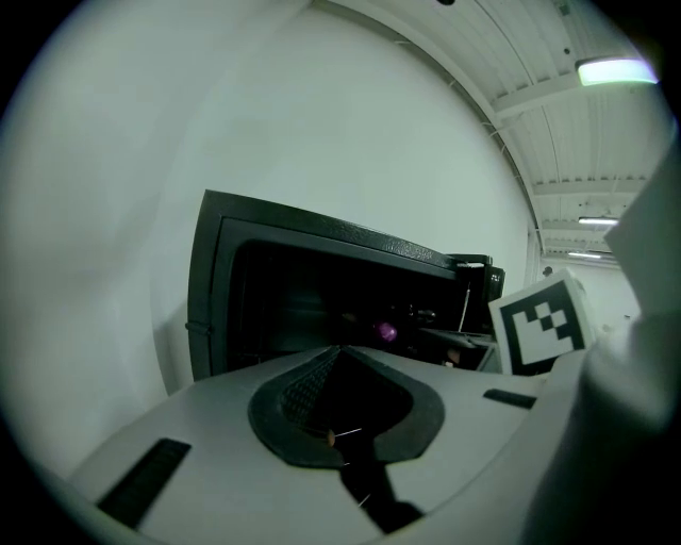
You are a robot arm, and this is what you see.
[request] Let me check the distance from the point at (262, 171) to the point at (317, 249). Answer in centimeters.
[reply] 41 centimeters.
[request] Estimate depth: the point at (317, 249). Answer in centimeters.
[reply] 13 centimeters.
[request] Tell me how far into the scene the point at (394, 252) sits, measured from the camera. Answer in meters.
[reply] 0.16 meters.
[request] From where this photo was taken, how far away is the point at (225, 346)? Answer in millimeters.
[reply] 111 millimeters.
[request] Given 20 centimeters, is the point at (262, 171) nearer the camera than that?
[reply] No.
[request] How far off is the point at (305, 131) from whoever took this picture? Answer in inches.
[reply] 16 inches.
